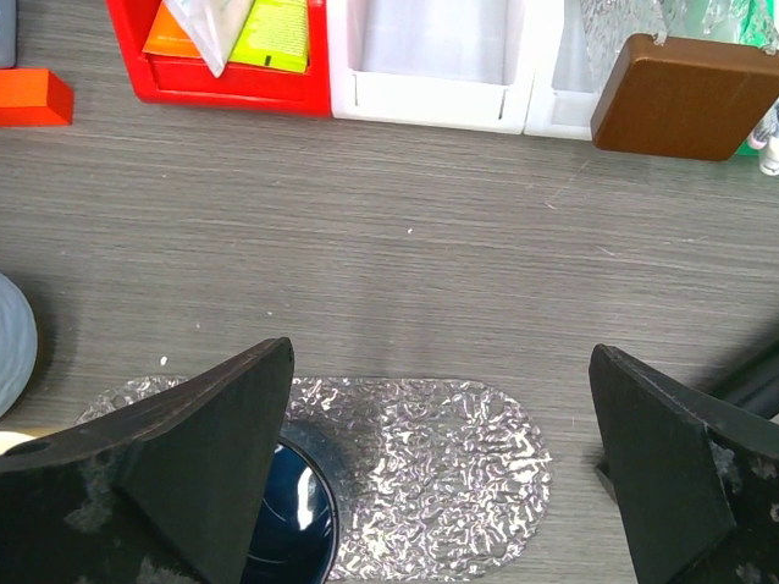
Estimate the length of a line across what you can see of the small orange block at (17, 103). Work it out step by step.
True size ~ 3.5 cm
Opposite edges: (17, 69), (17, 126)
Size in pixels = 126 - 69 = 57 px
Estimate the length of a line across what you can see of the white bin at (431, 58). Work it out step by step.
True size ~ 11.9 cm
Opposite edges: (330, 66), (534, 66)
Size in pixels = 534 - 330 = 204 px
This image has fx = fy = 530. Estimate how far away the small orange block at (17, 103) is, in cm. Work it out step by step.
Distance from the camera = focal length * true size / size in pixels = 530 * 3.5 / 57 = 32.5 cm
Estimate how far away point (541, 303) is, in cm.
34.4
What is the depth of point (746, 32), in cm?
26.0
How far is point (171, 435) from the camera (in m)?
0.086
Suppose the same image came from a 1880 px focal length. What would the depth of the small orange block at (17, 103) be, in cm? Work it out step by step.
Distance from the camera = focal length * true size / size in pixels = 1880 * 3.5 / 57 = 115.4 cm
